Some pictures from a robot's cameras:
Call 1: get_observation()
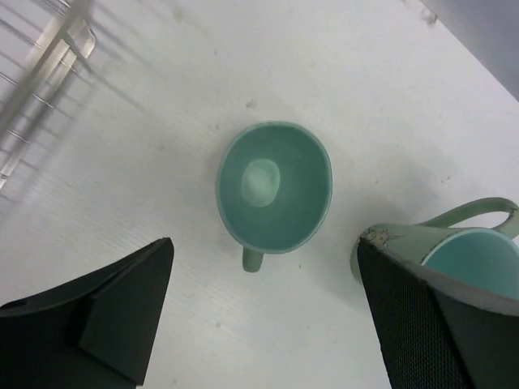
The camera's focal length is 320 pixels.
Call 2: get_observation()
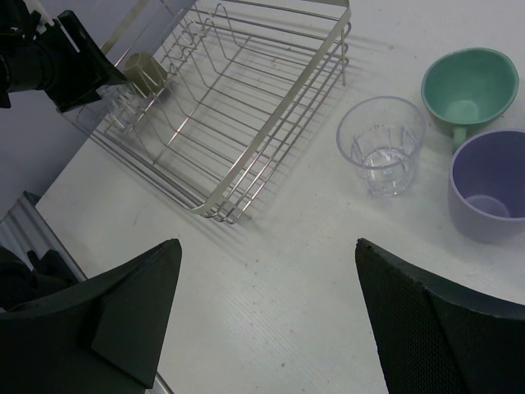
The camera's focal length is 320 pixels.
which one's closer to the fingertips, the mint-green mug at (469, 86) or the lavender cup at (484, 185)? lavender cup
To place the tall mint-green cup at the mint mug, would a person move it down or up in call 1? down
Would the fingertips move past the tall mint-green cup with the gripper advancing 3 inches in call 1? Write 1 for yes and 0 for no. 0
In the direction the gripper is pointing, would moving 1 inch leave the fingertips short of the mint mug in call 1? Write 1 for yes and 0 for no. 1
